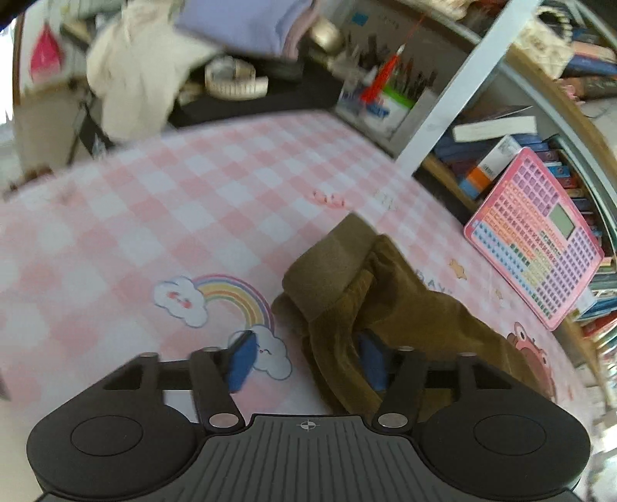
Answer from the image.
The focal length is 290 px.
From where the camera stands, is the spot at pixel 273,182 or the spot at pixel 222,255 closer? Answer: the spot at pixel 222,255
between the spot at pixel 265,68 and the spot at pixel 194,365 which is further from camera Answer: the spot at pixel 265,68
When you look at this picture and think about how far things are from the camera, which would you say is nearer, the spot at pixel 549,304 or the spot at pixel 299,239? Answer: the spot at pixel 299,239
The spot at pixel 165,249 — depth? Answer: about 7.4 in
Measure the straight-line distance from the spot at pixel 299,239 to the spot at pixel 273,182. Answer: about 3.0 in
